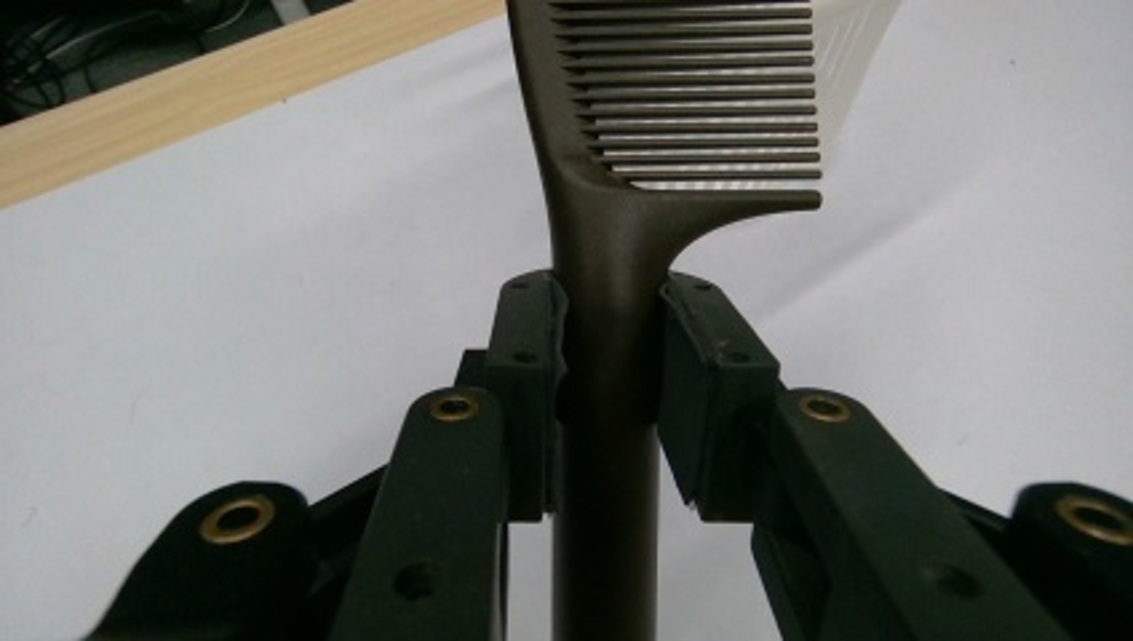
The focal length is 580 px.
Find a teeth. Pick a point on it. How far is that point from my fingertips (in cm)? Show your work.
Where the fingertips would meet: pixel (619, 354), depth ≈ 11.2 cm
Teeth: pixel (690, 73), depth ≈ 10.2 cm
Forward = object depth - fingertip depth = 10.2 - 11.2 = -1.0 cm
Right of the fingertips ≈ 1.2 cm
Down from the fingertips ≈ -5.0 cm
Total distance = sqrt(forward^2 + right^2 + down^2) = sqrt((-1.0)^2 + 1.2^2 + (-5.0)^2) = 5.2 cm
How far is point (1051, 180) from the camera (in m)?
0.24
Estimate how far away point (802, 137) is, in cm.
10.3
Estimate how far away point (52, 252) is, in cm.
23.6
